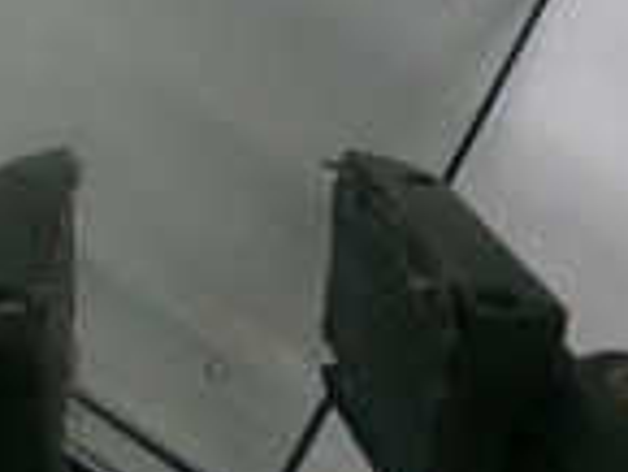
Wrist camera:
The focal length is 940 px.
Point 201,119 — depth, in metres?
Around 0.17 metres
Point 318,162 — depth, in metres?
Around 0.18 metres
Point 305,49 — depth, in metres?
Around 0.18 metres
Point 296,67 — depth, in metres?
Around 0.18 metres
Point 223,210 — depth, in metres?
Around 0.17 metres
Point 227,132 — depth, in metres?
Around 0.18 metres
